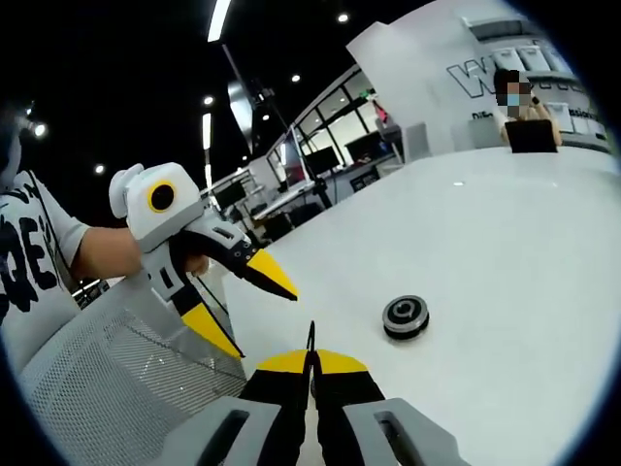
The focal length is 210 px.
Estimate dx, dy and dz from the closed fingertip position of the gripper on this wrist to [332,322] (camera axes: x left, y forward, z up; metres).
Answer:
(-0.018, 0.094, -0.024)

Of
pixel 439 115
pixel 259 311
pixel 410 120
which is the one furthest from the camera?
pixel 410 120

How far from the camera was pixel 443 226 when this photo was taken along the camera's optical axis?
0.934 feet

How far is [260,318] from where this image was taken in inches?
11.42

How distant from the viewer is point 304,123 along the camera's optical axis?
3744 millimetres

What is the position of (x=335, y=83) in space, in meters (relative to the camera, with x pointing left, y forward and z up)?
(-0.360, 2.481, 2.580)

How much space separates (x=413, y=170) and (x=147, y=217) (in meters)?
0.912

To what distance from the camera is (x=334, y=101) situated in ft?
9.618

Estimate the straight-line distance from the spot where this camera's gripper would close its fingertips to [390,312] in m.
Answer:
0.079

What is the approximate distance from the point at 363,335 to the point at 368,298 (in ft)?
0.181

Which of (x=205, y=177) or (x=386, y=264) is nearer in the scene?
(x=386, y=264)

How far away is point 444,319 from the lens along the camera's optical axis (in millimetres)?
147

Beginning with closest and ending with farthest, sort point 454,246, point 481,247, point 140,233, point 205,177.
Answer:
point 140,233, point 481,247, point 454,246, point 205,177

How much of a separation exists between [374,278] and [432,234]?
12.5 cm

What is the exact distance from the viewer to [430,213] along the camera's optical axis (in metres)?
0.351

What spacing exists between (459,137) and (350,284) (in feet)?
7.799

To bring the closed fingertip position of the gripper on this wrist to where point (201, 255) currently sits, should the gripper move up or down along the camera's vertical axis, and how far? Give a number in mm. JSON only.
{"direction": "up", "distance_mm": 52}

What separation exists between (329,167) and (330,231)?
7.358 ft

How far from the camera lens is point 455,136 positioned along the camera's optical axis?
1598 millimetres

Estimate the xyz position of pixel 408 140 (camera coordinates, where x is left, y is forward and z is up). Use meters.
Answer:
(-0.780, 1.366, 0.863)

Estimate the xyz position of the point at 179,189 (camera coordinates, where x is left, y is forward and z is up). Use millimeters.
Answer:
(115, 147, 50)

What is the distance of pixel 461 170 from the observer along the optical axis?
0.495 metres

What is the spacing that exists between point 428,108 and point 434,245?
235.7cm

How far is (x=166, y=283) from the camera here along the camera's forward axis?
0.133 meters

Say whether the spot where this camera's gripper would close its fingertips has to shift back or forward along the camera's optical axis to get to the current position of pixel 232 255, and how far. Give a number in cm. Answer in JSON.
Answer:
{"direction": "forward", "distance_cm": 3.4}

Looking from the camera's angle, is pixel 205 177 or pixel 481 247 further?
pixel 205 177

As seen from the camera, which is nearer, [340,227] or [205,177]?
[340,227]
